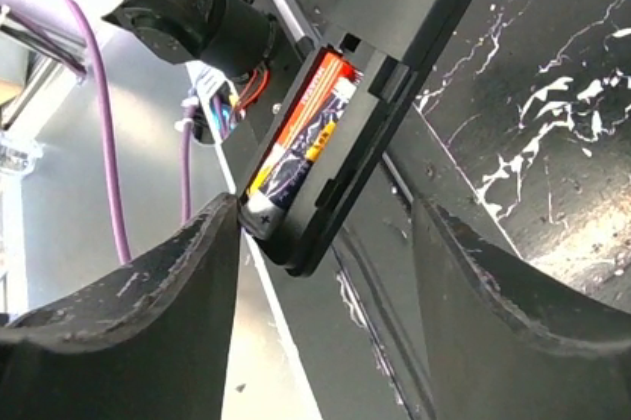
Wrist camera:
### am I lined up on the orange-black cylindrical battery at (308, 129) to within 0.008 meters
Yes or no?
No

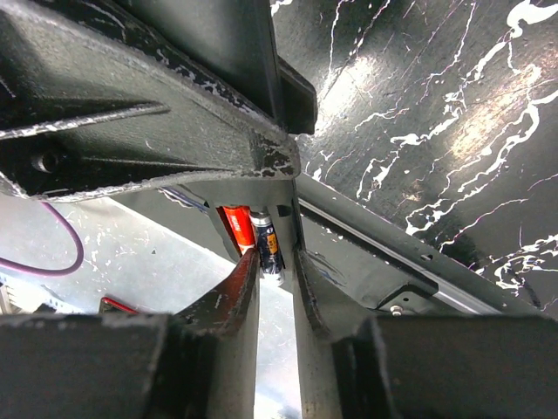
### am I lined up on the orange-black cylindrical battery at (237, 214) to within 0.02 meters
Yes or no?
No

